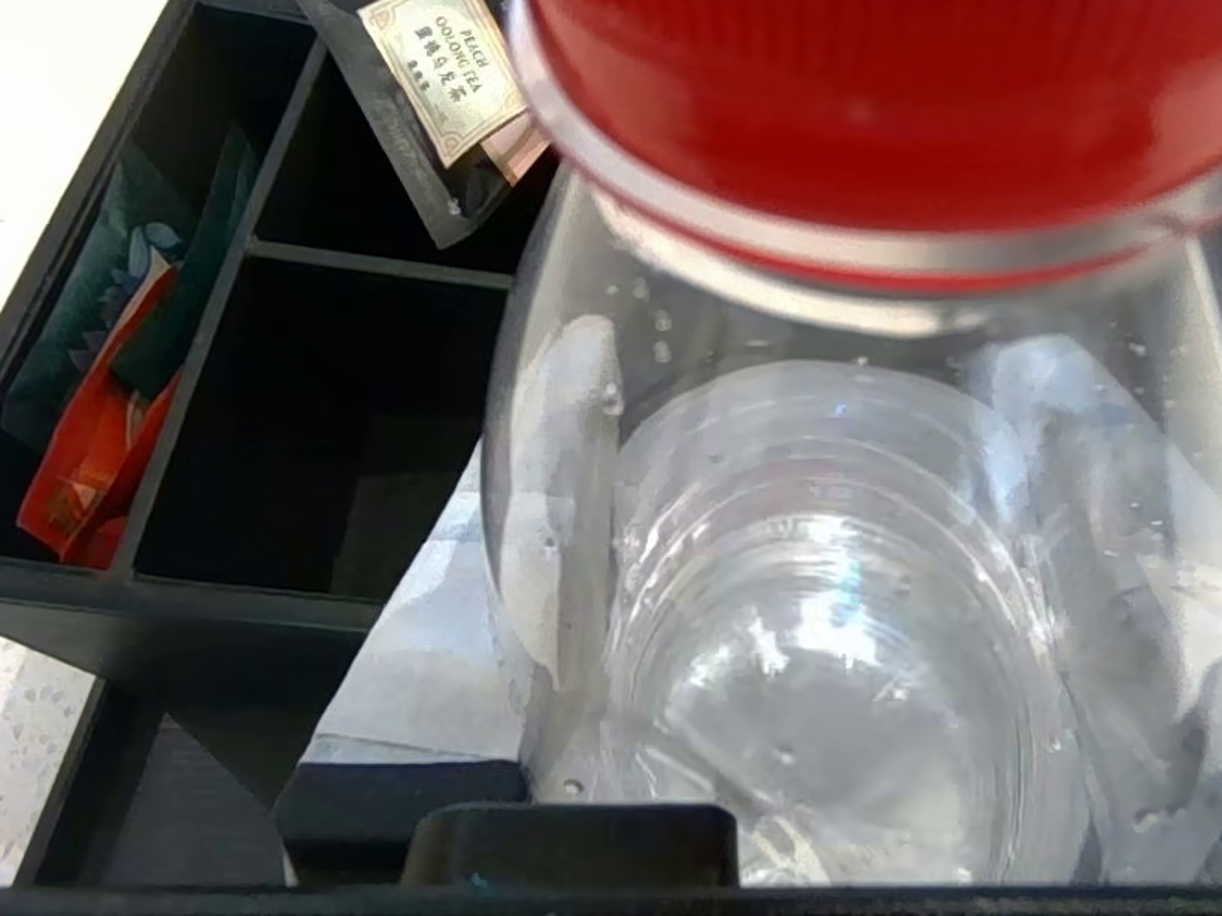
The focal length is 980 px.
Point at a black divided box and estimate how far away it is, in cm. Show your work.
Pixel: (318, 440)
Endpoints: (85, 669), (369, 129)
Size in the image = √((369 − 85)² + (669 − 129)²) = 610 px
Real size ≈ 15.1 cm
Distance = focal length × real size ÷ size in the image = 980 × 15.1 ÷ 610 = 24.3 cm
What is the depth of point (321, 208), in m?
0.25
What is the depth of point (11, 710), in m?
0.26
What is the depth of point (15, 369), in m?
0.19
